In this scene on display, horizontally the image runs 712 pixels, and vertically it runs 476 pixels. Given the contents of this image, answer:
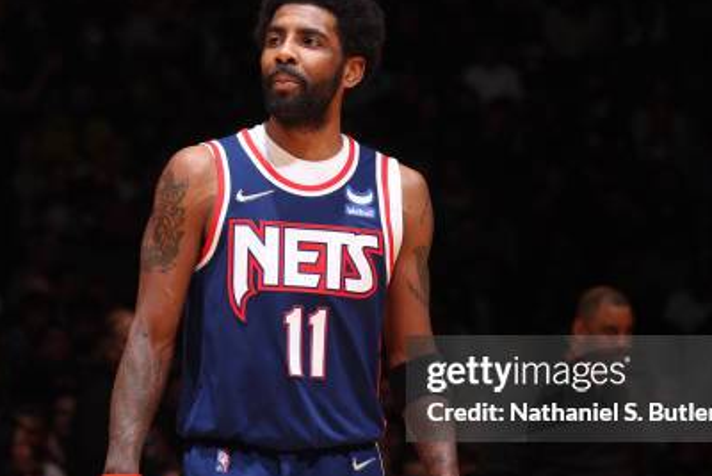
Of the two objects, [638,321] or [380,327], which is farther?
[638,321]

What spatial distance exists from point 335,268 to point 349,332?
0.49ft

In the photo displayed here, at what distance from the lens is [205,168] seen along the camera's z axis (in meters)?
8.25

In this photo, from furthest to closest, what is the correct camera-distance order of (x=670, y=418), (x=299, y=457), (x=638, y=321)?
(x=638, y=321) → (x=670, y=418) → (x=299, y=457)

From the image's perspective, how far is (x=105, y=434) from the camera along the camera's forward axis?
15553 millimetres

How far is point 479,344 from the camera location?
19783 mm

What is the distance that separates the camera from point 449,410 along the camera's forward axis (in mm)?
8589

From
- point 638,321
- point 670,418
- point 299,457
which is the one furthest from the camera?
point 638,321

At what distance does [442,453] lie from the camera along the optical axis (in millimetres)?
8463

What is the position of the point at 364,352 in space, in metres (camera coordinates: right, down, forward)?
(0.02, 0.26, 8.26)

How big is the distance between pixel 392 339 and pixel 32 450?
9298 mm

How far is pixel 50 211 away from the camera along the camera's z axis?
22.7 metres

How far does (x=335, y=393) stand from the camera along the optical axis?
321 inches

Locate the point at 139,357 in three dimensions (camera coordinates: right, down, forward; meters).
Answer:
(-0.49, 0.27, 8.13)

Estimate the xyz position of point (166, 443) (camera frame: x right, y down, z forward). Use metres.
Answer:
(-0.88, 0.95, 16.66)

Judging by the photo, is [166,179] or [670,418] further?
[670,418]

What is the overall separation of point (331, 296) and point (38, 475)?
9.66 meters

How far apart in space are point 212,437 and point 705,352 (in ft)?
38.4

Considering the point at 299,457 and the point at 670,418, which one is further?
the point at 670,418

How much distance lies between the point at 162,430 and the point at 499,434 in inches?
122

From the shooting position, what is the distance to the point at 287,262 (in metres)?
8.14

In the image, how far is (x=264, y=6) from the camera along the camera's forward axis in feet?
28.4

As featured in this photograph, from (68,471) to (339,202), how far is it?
8.26 meters
